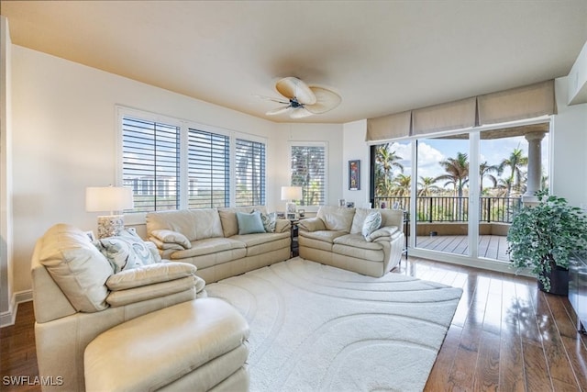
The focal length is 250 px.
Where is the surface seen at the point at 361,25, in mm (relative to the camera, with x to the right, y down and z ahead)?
(579, -1445, 2092)

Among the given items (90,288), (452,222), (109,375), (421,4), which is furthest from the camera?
(452,222)

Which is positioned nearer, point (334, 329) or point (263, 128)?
point (334, 329)

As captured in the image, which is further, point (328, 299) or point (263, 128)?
point (263, 128)

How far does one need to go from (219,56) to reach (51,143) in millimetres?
2084

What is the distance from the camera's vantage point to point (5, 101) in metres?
2.17

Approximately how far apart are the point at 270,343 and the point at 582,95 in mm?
4257

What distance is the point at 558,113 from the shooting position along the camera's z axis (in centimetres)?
318

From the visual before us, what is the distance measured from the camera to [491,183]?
153 inches

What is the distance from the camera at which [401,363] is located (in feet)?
5.48

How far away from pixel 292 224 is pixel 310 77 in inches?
92.2

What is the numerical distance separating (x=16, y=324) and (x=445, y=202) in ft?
18.8

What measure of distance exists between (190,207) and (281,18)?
2.98 meters

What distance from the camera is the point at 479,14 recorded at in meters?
1.96

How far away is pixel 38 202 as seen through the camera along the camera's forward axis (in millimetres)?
2641

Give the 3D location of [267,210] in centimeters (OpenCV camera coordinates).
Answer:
(-54, 30, 507)

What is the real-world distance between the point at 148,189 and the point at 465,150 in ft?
16.3

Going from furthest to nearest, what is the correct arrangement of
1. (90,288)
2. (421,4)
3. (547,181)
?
(547,181) → (421,4) → (90,288)

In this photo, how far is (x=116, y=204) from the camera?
8.66ft

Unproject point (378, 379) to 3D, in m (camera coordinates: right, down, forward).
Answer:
(0.52, 1.13, 1.52)

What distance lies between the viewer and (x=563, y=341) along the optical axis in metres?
1.96

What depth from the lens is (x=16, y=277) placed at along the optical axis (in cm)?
254

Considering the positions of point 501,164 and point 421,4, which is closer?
point 421,4
